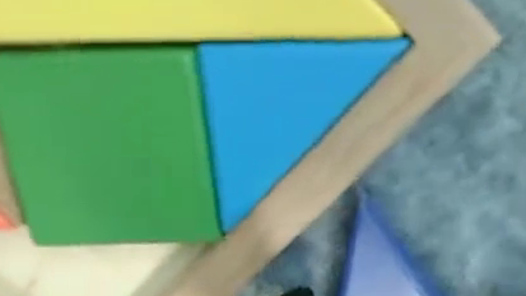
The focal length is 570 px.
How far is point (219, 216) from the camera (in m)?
0.10
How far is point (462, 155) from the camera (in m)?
0.11
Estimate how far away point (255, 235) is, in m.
0.11
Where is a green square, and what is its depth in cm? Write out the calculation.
Position in the image: (101, 124)
Edges: (5, 148), (206, 142)
Size in pixels = √((206 − 5)² + (148 − 142)²) = 201 px
Actual size ≈ 3.5 cm
Distance = focal length × actual size / size in pixels = 570 × 3.5 / 201 = 9.9 cm
